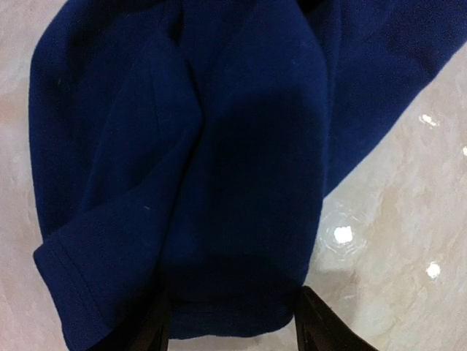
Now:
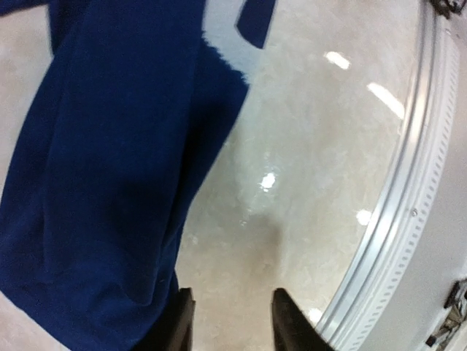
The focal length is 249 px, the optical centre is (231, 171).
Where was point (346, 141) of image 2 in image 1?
out of view
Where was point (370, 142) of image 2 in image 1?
out of view
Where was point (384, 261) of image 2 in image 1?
out of view
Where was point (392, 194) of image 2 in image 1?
out of view
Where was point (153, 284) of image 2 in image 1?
moved
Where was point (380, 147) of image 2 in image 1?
out of view
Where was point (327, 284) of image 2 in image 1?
out of view
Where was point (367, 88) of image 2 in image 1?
out of view
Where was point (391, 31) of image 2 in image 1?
out of view
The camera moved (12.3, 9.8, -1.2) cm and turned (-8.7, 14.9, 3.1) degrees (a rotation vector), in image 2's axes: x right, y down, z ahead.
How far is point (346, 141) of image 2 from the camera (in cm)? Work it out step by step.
In image 1: out of view, so can't triangulate
Estimated depth: about 20.2 cm
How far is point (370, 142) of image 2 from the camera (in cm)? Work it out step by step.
In image 1: out of view, so can't triangulate
Estimated depth: about 21.1 cm
